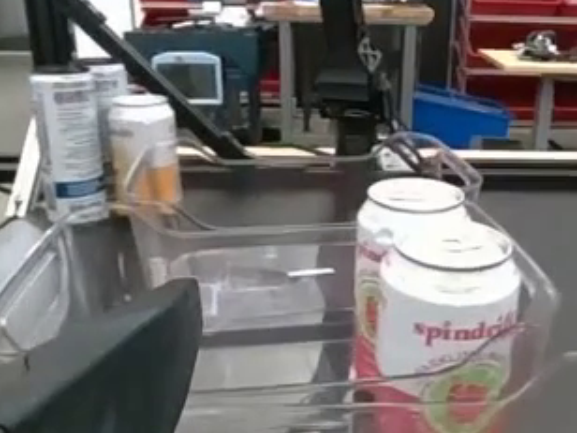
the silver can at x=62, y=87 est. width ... 5.4 cm
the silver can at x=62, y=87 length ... 14.7 cm
